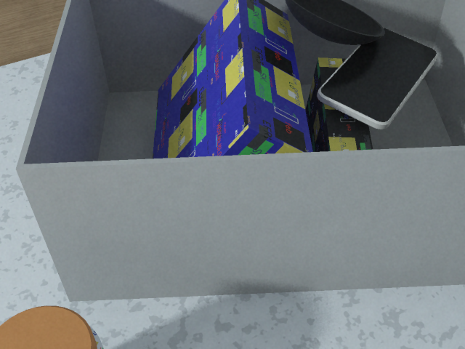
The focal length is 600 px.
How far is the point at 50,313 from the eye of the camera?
40.9 centimetres

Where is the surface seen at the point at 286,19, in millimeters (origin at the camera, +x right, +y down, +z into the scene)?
(55, -156, 609)

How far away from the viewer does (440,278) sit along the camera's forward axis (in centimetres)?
53.3

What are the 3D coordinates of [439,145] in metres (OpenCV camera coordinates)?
(0.229, -0.032, 0.663)

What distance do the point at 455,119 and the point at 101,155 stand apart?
38.9 cm

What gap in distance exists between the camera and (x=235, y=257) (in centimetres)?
49.9

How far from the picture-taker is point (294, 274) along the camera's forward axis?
0.521 metres

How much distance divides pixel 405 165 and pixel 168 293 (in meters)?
0.238

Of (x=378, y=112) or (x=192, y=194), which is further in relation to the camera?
(x=378, y=112)

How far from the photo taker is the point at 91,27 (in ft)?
2.158

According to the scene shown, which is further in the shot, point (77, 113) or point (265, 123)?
point (77, 113)

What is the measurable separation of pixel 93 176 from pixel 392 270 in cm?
26.9

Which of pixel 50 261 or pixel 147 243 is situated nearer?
pixel 147 243

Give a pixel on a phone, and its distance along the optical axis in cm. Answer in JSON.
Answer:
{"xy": [378, 78], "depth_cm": 55.5}

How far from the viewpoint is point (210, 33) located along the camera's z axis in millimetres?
602

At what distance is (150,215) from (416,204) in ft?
0.666

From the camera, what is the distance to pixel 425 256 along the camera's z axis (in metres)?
0.508

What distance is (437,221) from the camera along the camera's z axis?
475 mm
